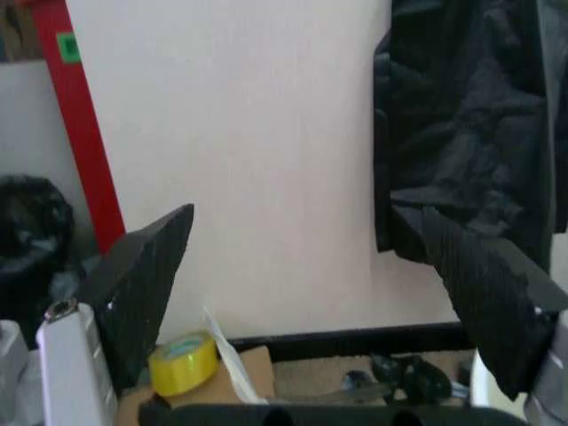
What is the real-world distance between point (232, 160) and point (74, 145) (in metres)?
0.390

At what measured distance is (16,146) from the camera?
665 millimetres

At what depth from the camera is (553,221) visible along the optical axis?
0.361 meters

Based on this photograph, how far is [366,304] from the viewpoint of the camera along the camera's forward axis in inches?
22.79

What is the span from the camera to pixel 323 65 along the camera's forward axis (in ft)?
1.444

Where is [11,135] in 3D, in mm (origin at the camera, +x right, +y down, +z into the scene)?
(-634, -138, 656)

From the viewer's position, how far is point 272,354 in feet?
2.016

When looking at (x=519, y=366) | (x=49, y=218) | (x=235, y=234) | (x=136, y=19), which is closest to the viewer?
(x=519, y=366)

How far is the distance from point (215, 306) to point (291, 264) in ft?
0.566

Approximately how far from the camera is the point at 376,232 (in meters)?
0.480

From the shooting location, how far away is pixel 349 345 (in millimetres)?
605

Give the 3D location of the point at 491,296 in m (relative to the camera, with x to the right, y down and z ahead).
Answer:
(0.062, 0.018, 0.086)

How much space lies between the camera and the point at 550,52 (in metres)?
0.340

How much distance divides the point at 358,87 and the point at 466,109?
0.495 ft

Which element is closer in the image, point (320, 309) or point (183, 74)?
point (183, 74)

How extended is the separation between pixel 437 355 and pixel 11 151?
1.020m

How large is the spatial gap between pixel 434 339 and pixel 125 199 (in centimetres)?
64.1

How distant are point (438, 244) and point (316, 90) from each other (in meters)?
0.374

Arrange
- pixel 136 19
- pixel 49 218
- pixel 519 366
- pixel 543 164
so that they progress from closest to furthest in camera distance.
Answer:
pixel 519 366
pixel 543 164
pixel 136 19
pixel 49 218

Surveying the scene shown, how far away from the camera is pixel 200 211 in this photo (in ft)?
1.704

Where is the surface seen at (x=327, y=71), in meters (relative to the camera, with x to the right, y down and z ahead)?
(0.066, -0.166, 0.443)

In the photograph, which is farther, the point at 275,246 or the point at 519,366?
the point at 275,246

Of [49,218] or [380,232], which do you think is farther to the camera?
[49,218]
